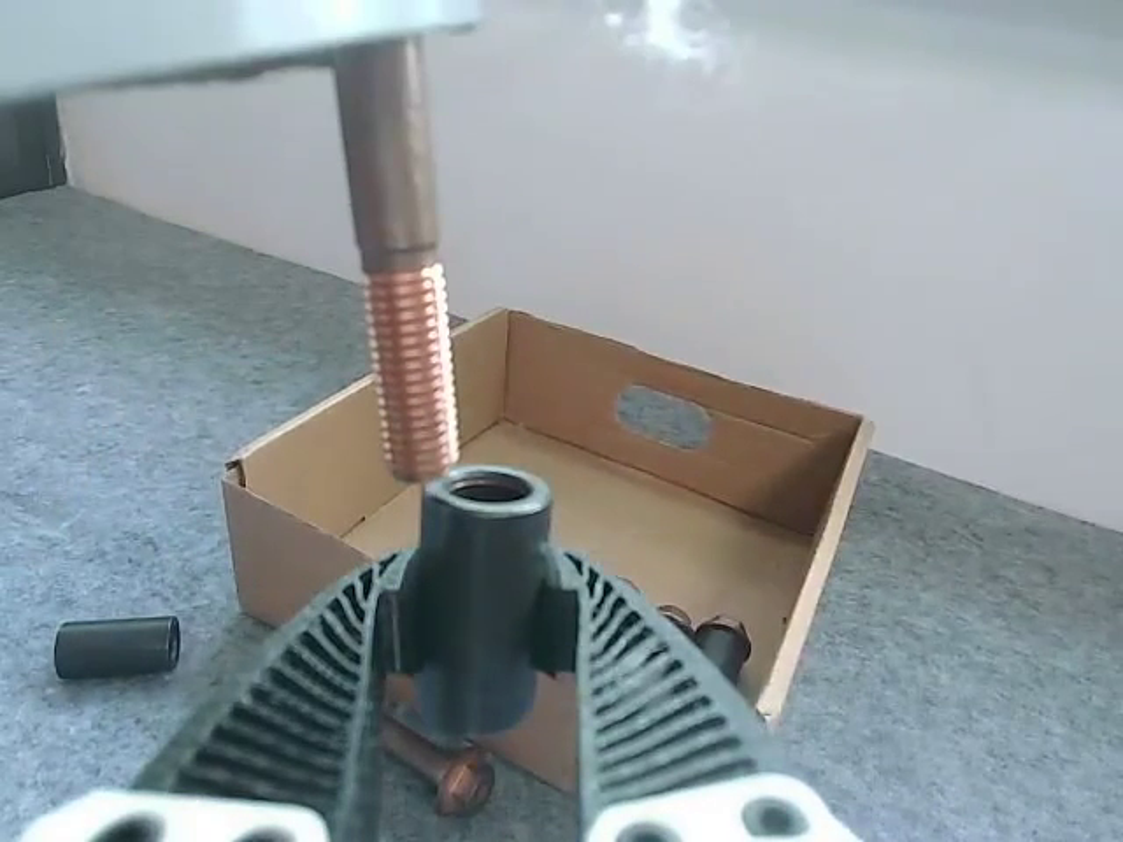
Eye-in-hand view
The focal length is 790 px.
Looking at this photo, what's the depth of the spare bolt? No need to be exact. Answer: About 9 inches
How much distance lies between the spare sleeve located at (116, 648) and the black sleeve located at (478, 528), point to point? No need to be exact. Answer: About 8 inches
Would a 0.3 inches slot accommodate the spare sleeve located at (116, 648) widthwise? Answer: No
